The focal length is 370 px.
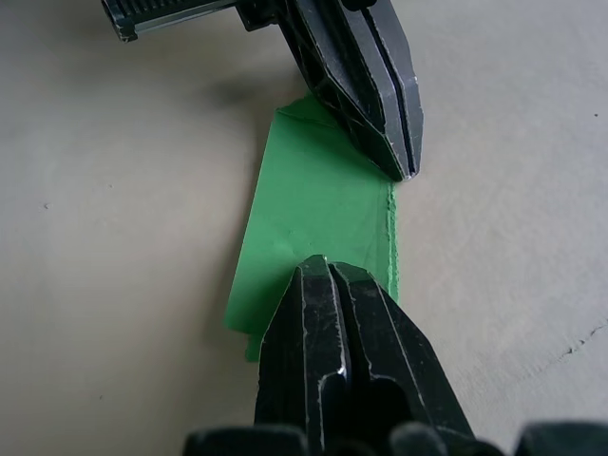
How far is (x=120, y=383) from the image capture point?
3.76 inches

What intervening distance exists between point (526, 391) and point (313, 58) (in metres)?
0.110

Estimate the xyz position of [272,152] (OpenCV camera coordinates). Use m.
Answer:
(-0.011, -0.025, 0.128)

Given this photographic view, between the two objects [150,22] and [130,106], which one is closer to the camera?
[150,22]

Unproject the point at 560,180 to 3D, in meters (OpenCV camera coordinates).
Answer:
(0.087, -0.015, 0.126)

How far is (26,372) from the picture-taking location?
0.096 meters

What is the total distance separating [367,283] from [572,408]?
63mm

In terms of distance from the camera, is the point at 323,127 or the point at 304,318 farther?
the point at 323,127

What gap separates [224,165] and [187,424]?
0.078m

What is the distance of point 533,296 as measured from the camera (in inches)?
4.21

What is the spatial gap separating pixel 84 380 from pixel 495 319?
4.39 inches

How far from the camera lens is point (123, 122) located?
13.4 centimetres

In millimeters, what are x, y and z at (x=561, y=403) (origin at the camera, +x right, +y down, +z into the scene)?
(65, 45, 93)

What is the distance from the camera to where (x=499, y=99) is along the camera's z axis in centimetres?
14.3

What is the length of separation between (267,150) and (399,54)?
0.051 m

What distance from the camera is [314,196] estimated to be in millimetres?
122

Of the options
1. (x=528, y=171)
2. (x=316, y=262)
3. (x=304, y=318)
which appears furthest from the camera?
(x=528, y=171)

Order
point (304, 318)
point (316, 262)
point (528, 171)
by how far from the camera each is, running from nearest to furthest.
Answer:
point (304, 318), point (316, 262), point (528, 171)

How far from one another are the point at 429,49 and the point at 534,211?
0.081 m

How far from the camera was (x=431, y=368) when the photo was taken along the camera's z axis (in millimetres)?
63

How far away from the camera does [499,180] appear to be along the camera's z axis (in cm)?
12.6

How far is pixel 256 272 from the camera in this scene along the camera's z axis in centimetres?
10.8
